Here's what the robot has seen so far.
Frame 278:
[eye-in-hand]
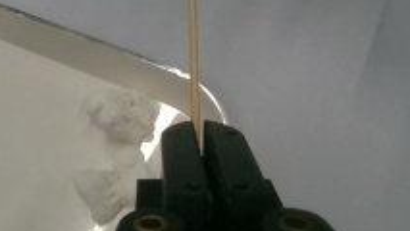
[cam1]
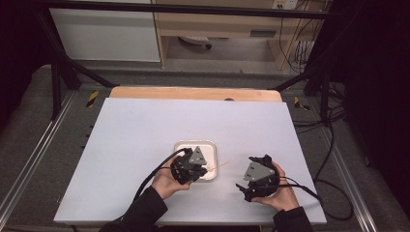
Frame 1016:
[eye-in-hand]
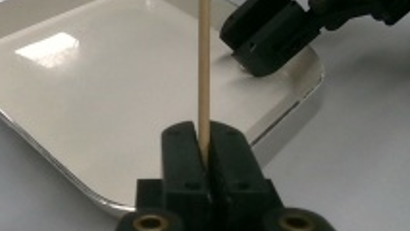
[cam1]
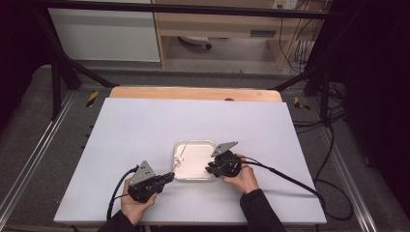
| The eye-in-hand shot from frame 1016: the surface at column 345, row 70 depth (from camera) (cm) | 25.9 |
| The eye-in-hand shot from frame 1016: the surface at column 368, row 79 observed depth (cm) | 25.6 |
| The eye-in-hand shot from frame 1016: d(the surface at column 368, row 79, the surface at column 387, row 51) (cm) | 4.2 |
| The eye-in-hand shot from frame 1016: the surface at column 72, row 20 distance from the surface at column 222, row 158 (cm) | 18.0 |
